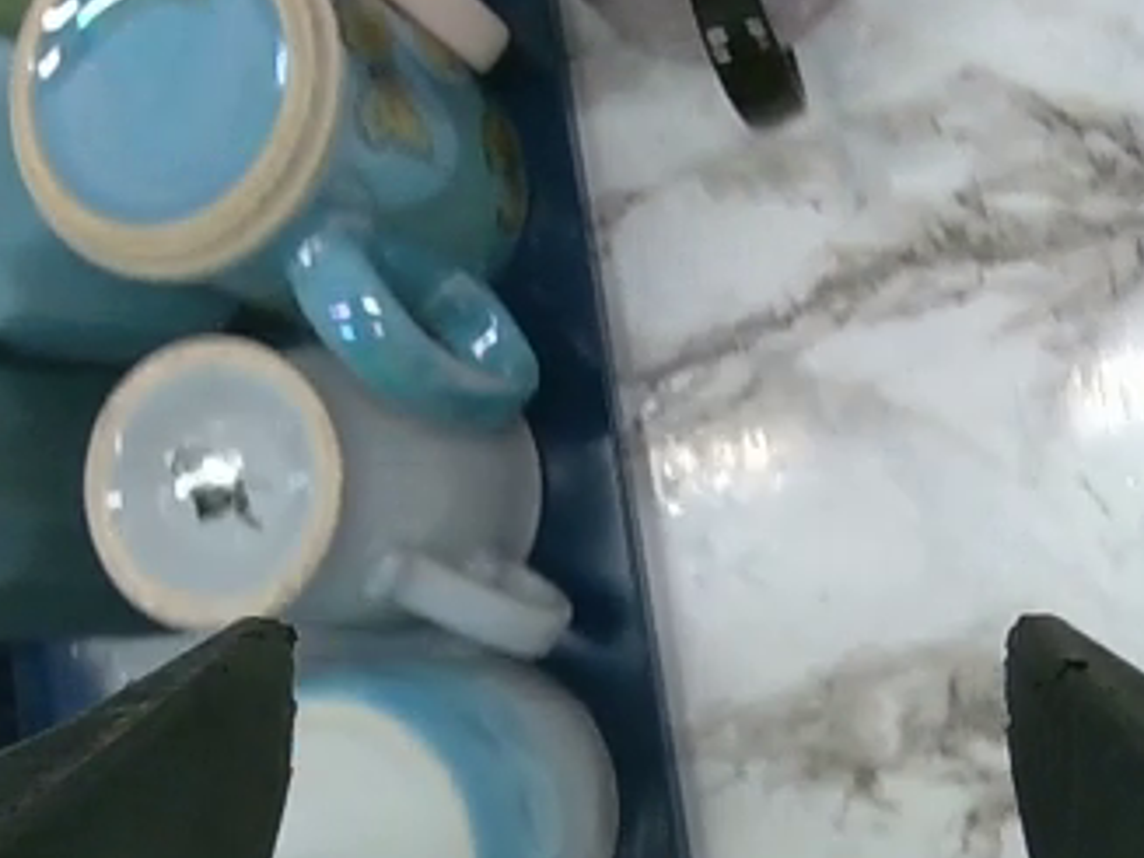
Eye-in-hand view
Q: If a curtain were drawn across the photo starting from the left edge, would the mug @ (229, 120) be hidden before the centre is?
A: Yes
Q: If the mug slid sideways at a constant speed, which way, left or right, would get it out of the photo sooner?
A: Left
